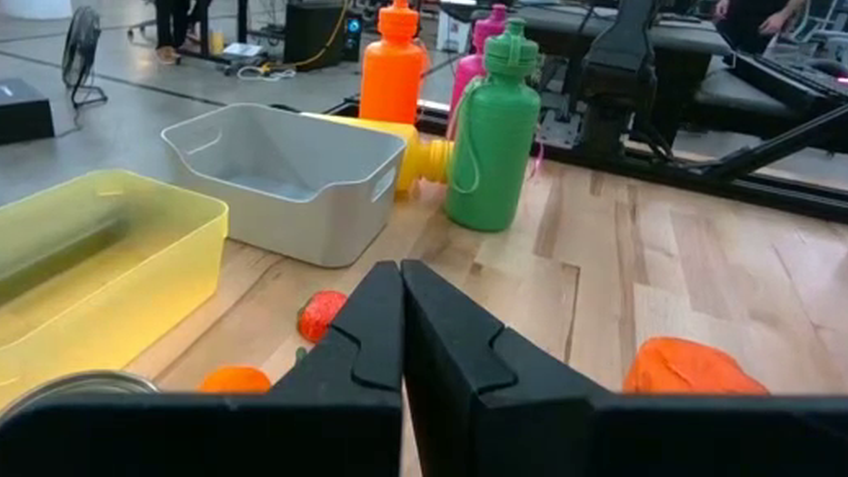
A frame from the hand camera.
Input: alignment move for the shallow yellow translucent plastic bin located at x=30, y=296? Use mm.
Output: left 233 mm, down 138 mm
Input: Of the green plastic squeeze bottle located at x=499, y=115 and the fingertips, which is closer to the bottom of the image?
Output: the fingertips
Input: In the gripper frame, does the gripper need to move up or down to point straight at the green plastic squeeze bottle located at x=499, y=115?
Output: down
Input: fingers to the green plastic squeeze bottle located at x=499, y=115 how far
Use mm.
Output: 386 mm
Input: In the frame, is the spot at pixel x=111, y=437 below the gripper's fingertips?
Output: yes
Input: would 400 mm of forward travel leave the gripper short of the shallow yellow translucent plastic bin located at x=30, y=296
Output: no
